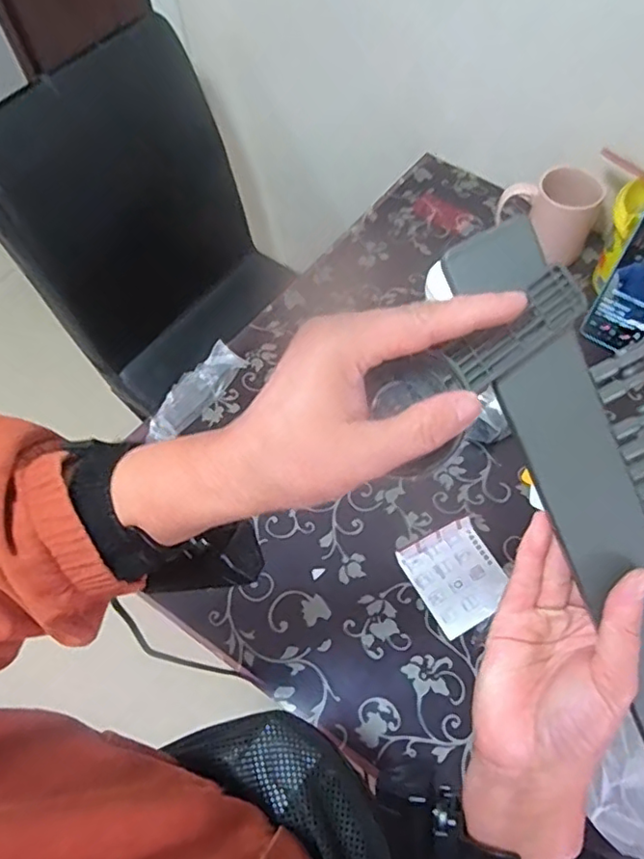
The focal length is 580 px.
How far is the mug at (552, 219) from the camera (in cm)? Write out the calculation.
Endpoints: (505, 189), (584, 249)
True size ~ 13.9 cm
Size in pixels = sqrt((584 - 505)**2 + (249 - 189)**2) = 99 px
Depth = focal length * true size / size in pixels = 580 * 13.9 / 99 = 81.4 cm
